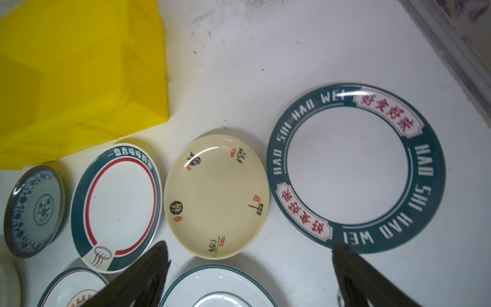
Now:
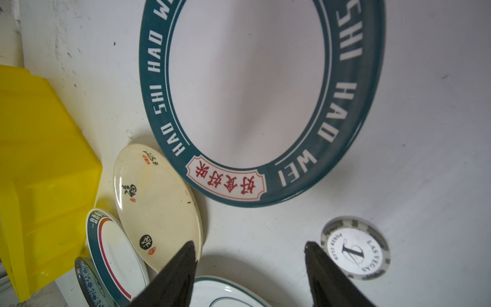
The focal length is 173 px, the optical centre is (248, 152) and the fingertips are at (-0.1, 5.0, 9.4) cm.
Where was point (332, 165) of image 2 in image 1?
[382, 250]
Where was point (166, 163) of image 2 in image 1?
[260, 172]
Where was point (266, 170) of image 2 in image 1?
[335, 226]
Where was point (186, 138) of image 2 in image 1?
[286, 168]
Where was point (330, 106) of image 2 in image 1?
[392, 220]
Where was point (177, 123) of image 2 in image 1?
[285, 155]
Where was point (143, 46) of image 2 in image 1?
[299, 101]
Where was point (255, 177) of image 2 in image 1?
[325, 225]
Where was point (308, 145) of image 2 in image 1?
[370, 230]
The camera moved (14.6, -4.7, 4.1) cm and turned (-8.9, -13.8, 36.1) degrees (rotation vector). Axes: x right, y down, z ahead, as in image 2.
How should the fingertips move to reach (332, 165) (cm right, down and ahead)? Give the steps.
Same point in image 1: (382, 250)
Lens distortion: small
Without the rotation = (382, 250) rotated by (8.9, 13.8, -36.1) degrees = (493, 108)
Disparity in x = 493 - 332 = 161 px
Pixels from centre = 493 - 248 = 245 px
Depth = (focal length * move right - pixels from centre * move ahead) / disparity = (173 * 14.6 - 245 * 4.1) / 161 = (2525.8 - 1004.5) / 161 = 1521.3 / 161 = 9.4 cm
Right of the camera = (x - centre x) * depth / focal length = (332 - 248) * 9.4 / 173 = 4.6 cm
Down from the camera = (y - centre y) * depth / focal length = (165 - 152) * 9.4 / 173 = 0.7 cm
From the fingertips = (right, down, depth) - fingertips = (4.6, 0.7, 9.4) - (-0.1, 5.0, 9.4) = (4.7, -4.3, 0.0) cm
If I closed now, would that point be between the fingertips? no
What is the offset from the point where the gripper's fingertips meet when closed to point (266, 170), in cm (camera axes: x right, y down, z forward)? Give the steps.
Same point in image 1: (335, 226)
Lens distortion: small
Without the rotation = (335, 226) rotated by (8.9, 13.8, -36.1) degrees = (415, 120)
Disparity in x = 415 - 266 = 149 px
Pixels from centre = 415 - 248 = 167 px
Depth = (focal length * move right - pixels from centre * move ahead) / disparity = (173 * 14.6 - 167 * 4.1) / 149 = (2525.8 - 684.7) / 149 = 1841.1 / 149 = 12.4 cm
Right of the camera = (x - centre x) * depth / focal length = (266 - 248) * 12.4 / 173 = 1.3 cm
Down from the camera = (y - centre y) * depth / focal length = (170 - 152) * 12.4 / 173 = 1.3 cm
From the fingertips = (right, down, depth) - fingertips = (1.3, 1.3, 12.4) - (-0.1, 5.0, 9.4) = (1.4, -3.7, 3.0) cm
If I closed now, would that point be between the fingertips? no
